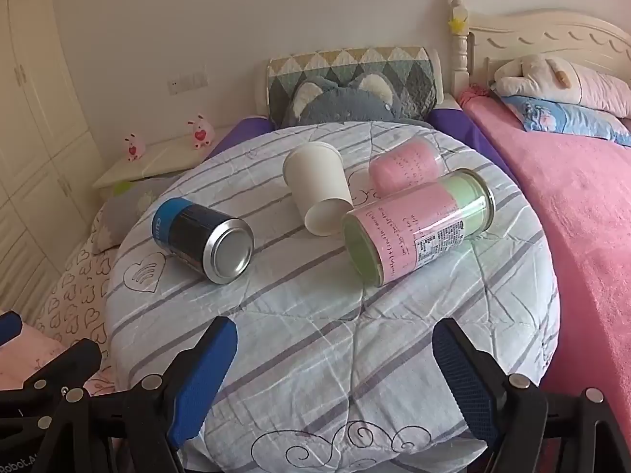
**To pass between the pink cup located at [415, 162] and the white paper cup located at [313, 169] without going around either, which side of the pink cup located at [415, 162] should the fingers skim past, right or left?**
left

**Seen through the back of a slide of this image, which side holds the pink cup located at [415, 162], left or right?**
left

